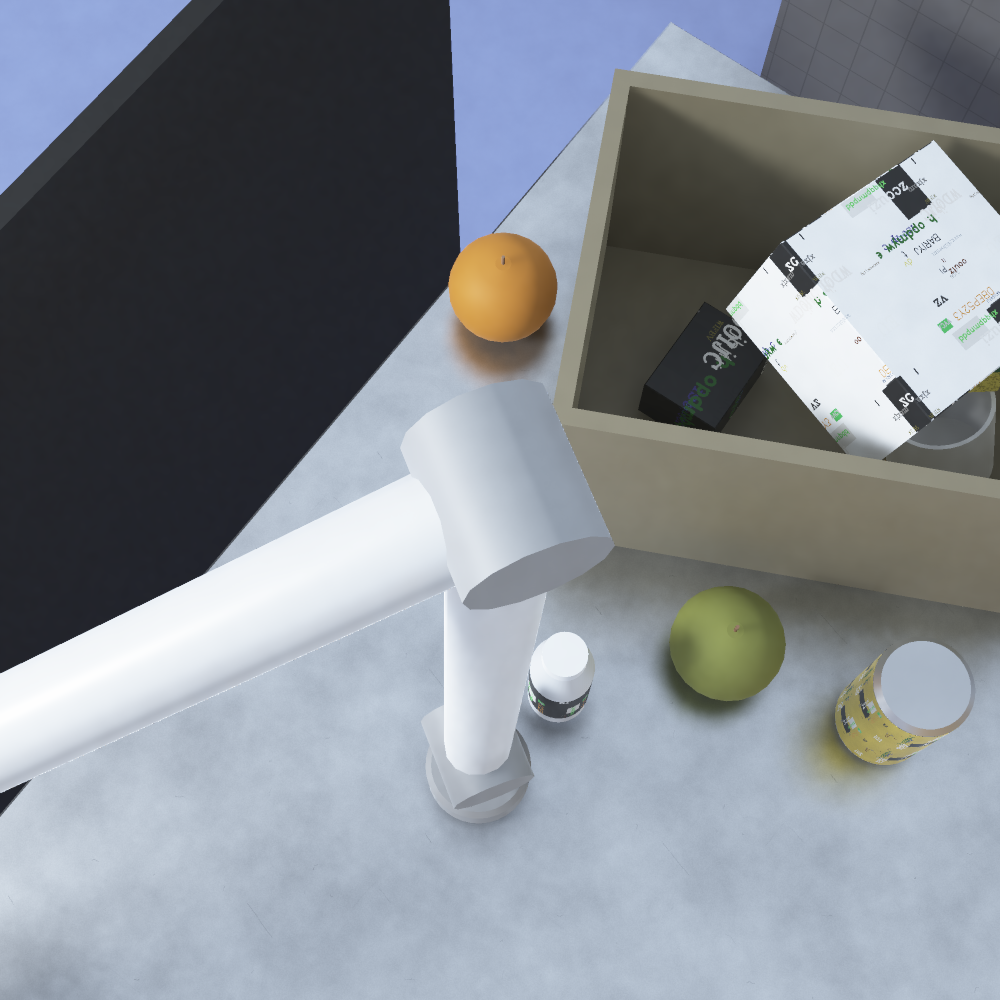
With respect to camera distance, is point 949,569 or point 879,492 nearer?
point 879,492

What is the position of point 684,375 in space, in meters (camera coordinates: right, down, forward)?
(0.137, -0.093, 1.100)

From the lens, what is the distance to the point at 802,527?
3.283 feet

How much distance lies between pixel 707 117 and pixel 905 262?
177 mm

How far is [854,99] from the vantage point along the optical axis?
5.419 feet

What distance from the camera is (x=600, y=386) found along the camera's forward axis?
1.15 metres

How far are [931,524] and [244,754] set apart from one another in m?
0.50

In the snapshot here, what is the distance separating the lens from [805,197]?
3.523ft

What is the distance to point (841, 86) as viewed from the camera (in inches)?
64.88

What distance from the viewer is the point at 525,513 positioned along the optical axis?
1.577 ft

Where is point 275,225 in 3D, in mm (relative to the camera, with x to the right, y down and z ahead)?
(-221, -271, 1458)

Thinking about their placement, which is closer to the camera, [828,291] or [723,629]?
[828,291]

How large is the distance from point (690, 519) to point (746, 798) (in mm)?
204

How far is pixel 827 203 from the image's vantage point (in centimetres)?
107.6

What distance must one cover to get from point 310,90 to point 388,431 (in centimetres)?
39.5

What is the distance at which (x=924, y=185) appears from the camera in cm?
95.1

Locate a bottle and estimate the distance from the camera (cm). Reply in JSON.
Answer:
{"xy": [560, 677], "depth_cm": 95.8}

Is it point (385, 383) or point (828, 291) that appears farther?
point (385, 383)
